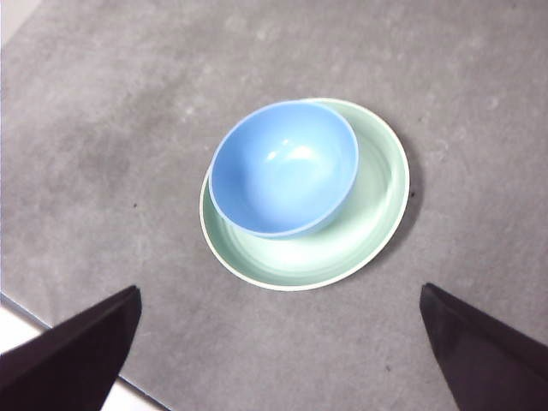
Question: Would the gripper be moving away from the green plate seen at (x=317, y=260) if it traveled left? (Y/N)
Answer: Y

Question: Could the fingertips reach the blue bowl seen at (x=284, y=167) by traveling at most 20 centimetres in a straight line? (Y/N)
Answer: N

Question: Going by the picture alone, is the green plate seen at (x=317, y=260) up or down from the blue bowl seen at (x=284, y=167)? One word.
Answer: down

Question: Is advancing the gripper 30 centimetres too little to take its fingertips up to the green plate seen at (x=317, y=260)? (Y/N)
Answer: N

